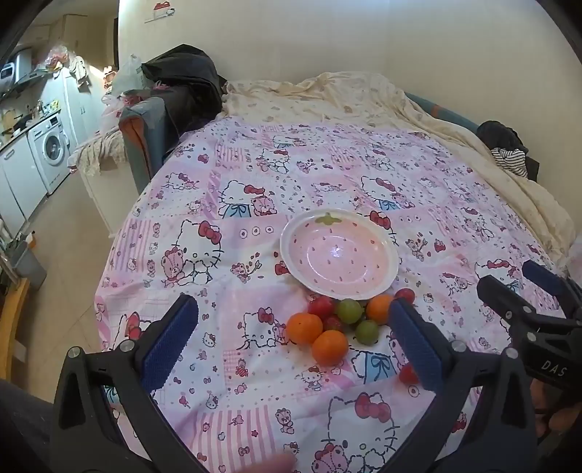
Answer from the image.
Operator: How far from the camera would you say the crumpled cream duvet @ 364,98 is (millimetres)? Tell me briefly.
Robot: Around 1248 millimetres.
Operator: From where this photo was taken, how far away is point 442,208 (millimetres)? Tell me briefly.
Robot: Maybe 466 millimetres.
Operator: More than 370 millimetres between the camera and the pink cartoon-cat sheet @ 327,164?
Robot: Yep
